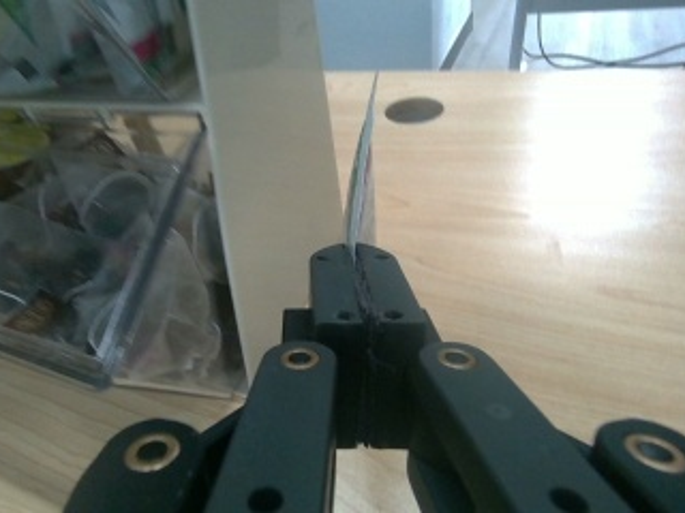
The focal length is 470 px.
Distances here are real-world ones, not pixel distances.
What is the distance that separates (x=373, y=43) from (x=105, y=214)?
1.782 metres

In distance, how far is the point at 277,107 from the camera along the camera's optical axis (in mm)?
193

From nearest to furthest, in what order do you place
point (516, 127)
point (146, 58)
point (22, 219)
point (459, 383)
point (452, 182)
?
point (459, 383)
point (146, 58)
point (22, 219)
point (452, 182)
point (516, 127)

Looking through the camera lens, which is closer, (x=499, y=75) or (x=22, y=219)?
(x=22, y=219)

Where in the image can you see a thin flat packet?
(360, 193)

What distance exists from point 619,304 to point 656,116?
0.646 ft

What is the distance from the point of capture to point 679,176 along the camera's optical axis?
0.297 metres

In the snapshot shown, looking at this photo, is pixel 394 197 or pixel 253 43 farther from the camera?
pixel 394 197

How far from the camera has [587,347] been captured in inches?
8.52

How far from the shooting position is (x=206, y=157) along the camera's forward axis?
0.520ft

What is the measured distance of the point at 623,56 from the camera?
1.898 meters

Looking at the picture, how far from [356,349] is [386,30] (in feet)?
6.132

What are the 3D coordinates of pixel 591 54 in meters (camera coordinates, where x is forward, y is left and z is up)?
(1.945, -1.004, 0.819)

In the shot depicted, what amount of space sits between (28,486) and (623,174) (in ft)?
1.206

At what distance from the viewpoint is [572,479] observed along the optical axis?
48mm

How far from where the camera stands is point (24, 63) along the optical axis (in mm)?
158

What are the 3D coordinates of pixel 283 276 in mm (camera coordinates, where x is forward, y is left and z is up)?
(221, 28, -10)

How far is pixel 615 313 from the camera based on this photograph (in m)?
0.228
